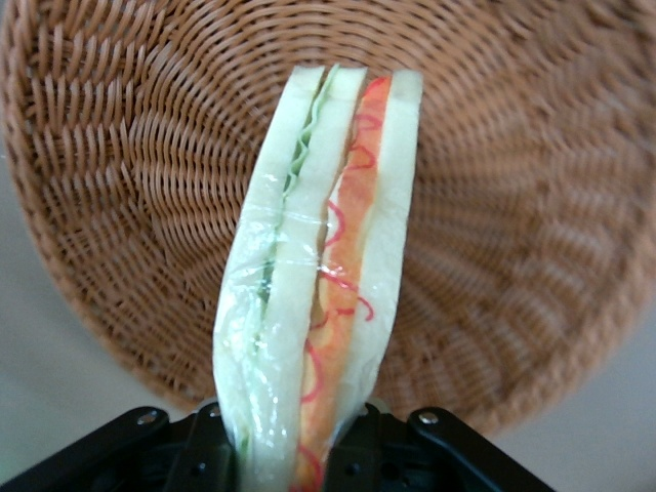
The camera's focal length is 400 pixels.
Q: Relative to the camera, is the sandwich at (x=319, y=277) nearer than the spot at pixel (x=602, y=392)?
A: yep
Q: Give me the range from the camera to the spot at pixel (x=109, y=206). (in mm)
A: Roughly 222mm.
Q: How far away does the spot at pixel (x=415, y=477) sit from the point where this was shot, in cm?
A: 10.5cm or so.
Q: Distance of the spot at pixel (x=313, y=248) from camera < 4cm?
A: nope
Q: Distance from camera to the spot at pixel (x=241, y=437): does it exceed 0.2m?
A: nope
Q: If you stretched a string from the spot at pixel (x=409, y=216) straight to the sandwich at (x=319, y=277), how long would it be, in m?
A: About 0.112m apart.
